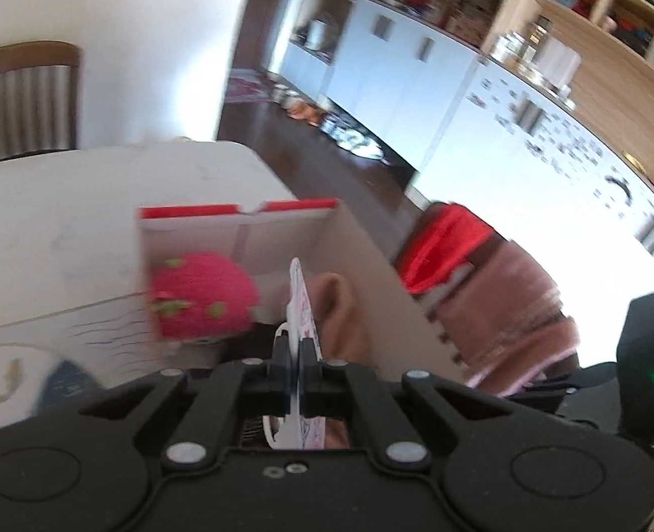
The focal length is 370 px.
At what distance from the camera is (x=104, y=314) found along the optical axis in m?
0.32

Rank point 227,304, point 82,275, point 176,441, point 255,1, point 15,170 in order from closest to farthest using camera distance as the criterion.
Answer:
point 176,441 < point 227,304 < point 82,275 < point 15,170 < point 255,1

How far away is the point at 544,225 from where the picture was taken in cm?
157.3

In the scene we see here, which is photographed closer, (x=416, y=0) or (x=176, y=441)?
(x=176, y=441)

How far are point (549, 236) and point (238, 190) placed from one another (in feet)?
5.23

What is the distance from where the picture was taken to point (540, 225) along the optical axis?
158.5 centimetres

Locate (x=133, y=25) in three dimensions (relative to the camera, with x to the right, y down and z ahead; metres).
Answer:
(-0.573, -0.730, 0.847)

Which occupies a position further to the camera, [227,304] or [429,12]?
[429,12]

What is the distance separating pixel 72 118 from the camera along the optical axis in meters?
0.84

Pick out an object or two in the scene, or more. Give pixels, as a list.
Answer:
- thin printed packet [304, 302]

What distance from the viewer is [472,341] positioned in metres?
0.65

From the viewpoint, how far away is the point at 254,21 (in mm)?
2516

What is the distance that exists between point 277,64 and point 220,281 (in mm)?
3023

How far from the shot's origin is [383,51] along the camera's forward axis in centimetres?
199.7

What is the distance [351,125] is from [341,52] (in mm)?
525

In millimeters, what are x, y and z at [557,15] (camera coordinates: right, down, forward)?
(1271, -1314, 1369)

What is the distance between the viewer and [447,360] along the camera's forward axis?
284 mm

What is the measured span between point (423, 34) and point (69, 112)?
1.81 metres
